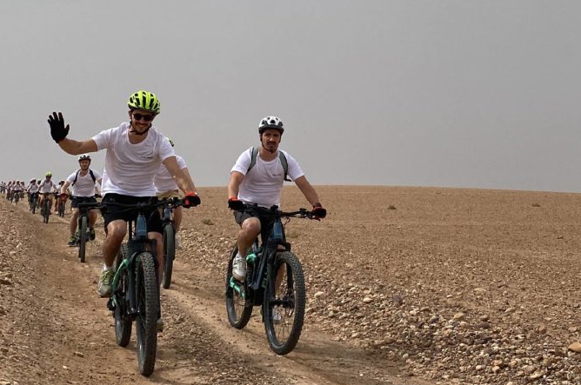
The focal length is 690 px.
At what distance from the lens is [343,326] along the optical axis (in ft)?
30.5

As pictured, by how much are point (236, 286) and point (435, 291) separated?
386 centimetres

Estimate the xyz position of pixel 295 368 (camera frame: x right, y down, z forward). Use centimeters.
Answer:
(5, 181, 701)

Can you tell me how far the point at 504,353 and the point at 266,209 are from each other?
305cm

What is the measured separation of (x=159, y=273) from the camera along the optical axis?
6.71 m

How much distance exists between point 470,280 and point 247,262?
5.65 metres

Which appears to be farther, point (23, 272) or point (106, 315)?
point (23, 272)

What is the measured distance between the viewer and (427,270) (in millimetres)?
13626

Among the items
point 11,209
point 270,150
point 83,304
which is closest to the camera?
point 270,150

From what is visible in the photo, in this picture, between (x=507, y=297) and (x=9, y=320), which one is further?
(x=507, y=297)

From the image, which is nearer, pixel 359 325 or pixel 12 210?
pixel 359 325

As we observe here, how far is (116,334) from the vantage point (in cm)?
759

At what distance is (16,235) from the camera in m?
18.7

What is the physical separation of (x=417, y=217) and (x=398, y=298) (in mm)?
26383

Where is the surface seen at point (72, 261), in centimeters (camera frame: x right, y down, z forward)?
(-472, 149, 1471)

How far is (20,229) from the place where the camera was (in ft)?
68.0

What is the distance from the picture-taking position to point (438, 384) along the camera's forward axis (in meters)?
6.94

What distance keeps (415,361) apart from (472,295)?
3412mm

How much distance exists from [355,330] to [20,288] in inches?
200

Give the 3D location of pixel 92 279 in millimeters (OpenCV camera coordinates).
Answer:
(-3539, 1556, 12162)

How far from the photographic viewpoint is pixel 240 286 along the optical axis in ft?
27.8

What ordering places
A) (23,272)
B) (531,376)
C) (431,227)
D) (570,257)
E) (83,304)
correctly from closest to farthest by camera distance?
(531,376), (83,304), (23,272), (570,257), (431,227)

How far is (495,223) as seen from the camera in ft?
104
